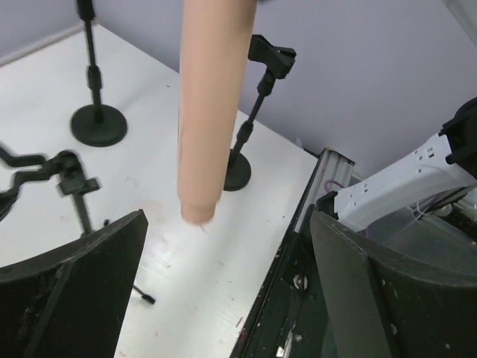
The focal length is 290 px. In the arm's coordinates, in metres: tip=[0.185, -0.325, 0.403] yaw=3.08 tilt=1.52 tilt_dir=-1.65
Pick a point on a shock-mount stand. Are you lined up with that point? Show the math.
Shock-mount stand: at (279, 59)
Where the gripper would land if lowered vertically: (162, 339)
Error right in the picture ≈ 0.086 m
Error up in the picture ≈ 0.312 m
Picture right, in the arm's axes = (cos(yaw), sin(yaw)) = (cos(3.08), sin(3.08)) = (-0.998, 0.062)
Picture up, in the arm's axes = (-sin(yaw), cos(yaw)) = (-0.062, -0.998)
Move = error right * picture right + error up * picture up = 0.086 * (-0.998, 0.062) + 0.312 * (-0.062, -0.998) = (-0.105, -0.306) m
Target = tip + move = (0.185, -0.325) + (-0.105, -0.306) = (0.080, -0.631) m
Length of the move = sqrt((-0.105)^2 + (-0.306)^2) = 0.324 m
Lined up (within 0.02 m)? 0.324 >= 0.02, so no
